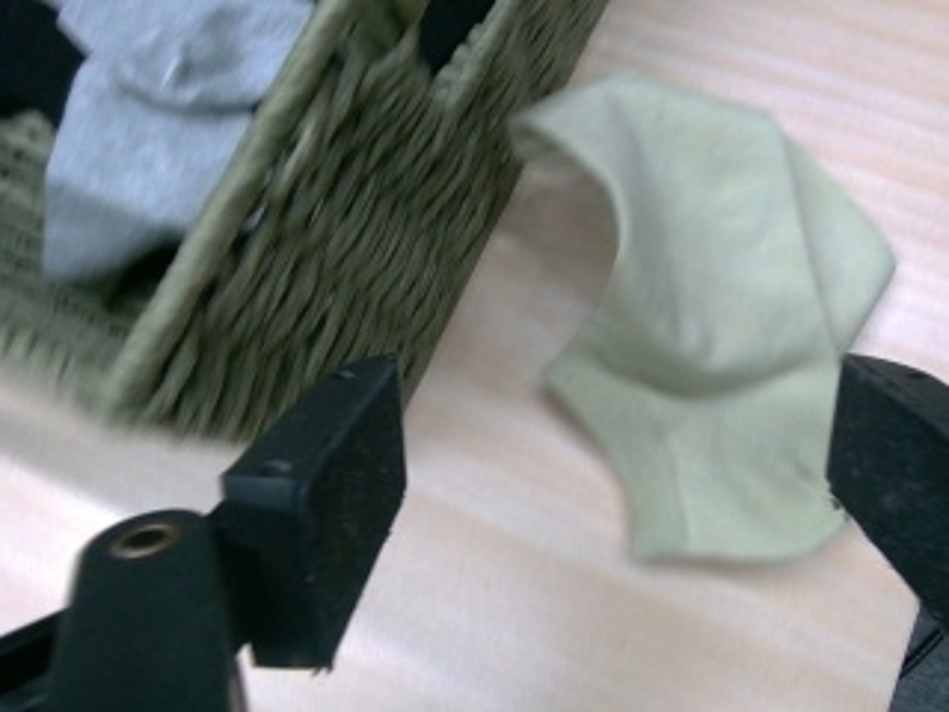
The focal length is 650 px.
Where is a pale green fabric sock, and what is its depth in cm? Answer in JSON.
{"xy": [695, 369], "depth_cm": 20.3}
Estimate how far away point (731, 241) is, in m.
0.215
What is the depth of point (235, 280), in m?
0.112
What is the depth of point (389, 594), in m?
0.205
